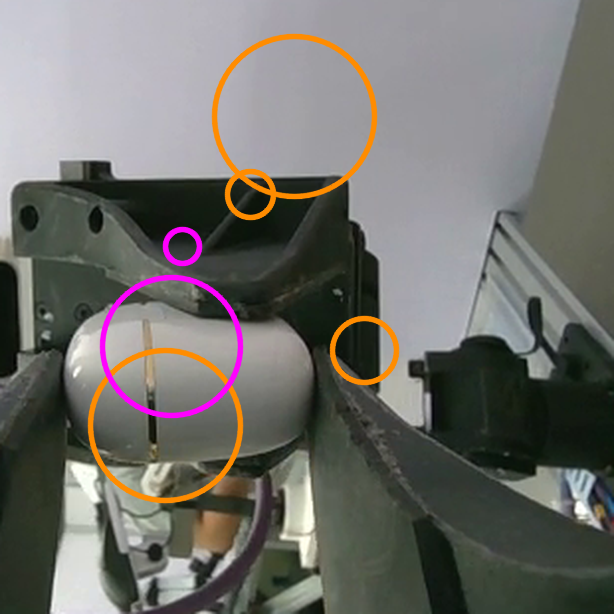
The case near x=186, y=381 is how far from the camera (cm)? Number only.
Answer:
12.9
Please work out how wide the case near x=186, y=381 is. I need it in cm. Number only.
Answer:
2.5
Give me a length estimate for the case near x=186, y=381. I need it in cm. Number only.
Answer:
4.2
